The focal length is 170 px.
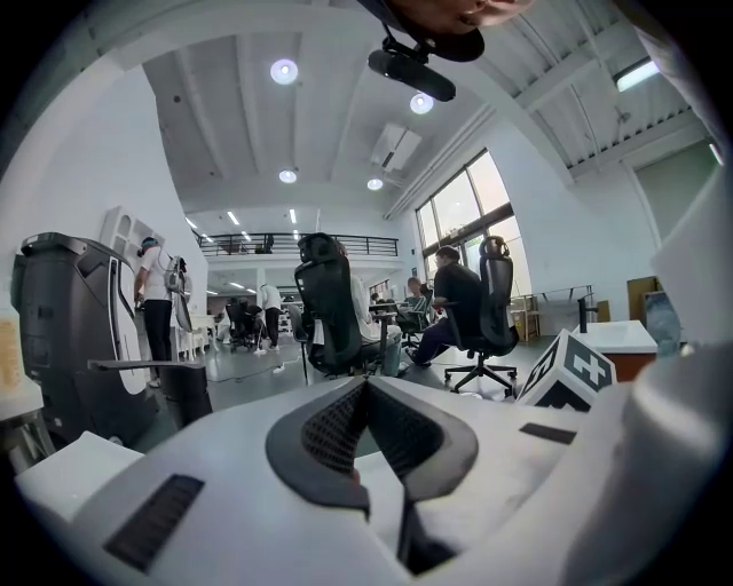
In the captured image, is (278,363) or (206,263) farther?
(206,263)

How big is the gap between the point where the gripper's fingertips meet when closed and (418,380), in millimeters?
1610

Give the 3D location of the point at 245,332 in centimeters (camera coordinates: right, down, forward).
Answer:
(-252.3, 83.3, 320.3)

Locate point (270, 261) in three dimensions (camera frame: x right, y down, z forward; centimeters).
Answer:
(-322.9, -109.3, 547.8)

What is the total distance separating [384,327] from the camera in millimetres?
1093

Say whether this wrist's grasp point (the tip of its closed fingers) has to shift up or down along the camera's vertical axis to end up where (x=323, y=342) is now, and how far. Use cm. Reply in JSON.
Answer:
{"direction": "down", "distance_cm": 24.1}

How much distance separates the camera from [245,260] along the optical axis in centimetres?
520.0

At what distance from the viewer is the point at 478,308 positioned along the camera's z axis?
1148 millimetres

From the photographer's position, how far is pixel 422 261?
6.072 metres

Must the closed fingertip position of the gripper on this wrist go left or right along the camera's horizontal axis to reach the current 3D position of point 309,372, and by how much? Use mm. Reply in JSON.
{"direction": "left", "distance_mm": 647}

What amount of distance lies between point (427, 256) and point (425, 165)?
3092 mm

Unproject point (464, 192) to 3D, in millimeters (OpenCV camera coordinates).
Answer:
(2903, -2942, 4240)

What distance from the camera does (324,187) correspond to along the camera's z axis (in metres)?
6.149

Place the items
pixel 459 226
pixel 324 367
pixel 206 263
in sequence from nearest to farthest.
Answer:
pixel 324 367 → pixel 206 263 → pixel 459 226

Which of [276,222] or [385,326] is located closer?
[385,326]

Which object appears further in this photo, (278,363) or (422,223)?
(422,223)

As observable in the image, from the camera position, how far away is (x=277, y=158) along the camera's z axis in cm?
473.7

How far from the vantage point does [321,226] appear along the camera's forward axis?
6.600 meters

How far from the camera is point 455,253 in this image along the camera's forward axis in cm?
147.1

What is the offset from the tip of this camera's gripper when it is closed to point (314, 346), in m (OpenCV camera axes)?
(-0.324, 0.279, 0.926)

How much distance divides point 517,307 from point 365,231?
19.601 feet

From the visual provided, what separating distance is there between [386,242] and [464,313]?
6.447 m

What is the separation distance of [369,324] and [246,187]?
718.3 cm

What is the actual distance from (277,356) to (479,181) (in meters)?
6.251

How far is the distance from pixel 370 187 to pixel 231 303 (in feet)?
18.414

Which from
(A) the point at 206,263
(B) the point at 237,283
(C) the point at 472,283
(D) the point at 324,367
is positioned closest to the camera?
(D) the point at 324,367

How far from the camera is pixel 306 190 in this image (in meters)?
5.918
